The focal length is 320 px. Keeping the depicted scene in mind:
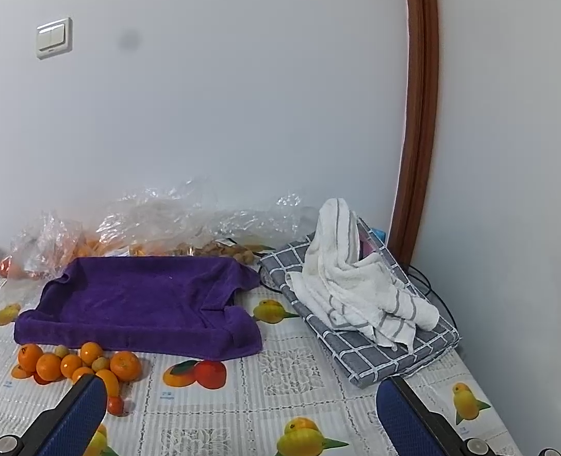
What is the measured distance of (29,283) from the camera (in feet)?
1.644

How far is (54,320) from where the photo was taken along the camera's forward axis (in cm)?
39.9

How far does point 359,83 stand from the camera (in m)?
0.634

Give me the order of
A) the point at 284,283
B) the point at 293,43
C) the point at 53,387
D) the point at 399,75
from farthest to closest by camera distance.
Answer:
the point at 399,75 > the point at 293,43 > the point at 284,283 > the point at 53,387

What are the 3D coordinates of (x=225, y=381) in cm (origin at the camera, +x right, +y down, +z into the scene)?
(-6.7, 19.0, 35.8)

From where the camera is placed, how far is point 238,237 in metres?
0.587

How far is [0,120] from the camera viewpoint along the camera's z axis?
50.3cm

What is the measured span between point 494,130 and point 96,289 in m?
0.777

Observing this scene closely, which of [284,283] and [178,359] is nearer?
[178,359]

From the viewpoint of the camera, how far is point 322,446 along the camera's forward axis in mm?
281

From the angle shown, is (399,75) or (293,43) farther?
(399,75)

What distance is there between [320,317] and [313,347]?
0.151 feet

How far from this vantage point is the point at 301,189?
704mm

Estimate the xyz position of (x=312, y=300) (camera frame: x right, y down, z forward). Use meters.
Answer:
(0.049, 0.109, 0.473)

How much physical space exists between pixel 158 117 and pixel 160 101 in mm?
33

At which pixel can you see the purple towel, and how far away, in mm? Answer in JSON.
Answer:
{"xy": [143, 306], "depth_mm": 474}

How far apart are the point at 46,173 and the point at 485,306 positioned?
0.945 metres

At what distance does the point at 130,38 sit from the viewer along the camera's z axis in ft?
1.697
